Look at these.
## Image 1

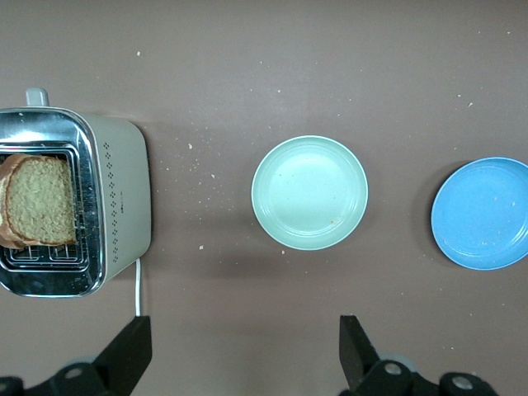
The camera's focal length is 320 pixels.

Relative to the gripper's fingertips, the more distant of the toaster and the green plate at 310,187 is the green plate.
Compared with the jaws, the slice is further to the left in the image.
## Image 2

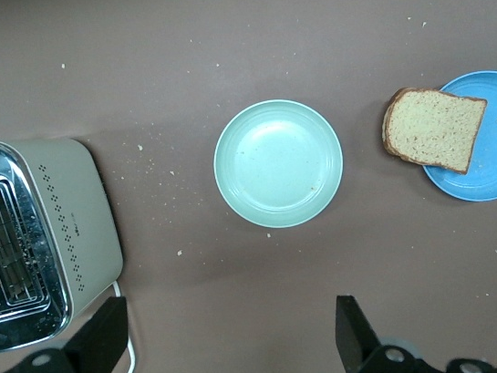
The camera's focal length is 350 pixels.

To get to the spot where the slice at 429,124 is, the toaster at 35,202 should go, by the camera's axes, 503 millimetres right, 102 millimetres up and 107 millimetres forward.
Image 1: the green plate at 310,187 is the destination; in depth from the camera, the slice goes farther
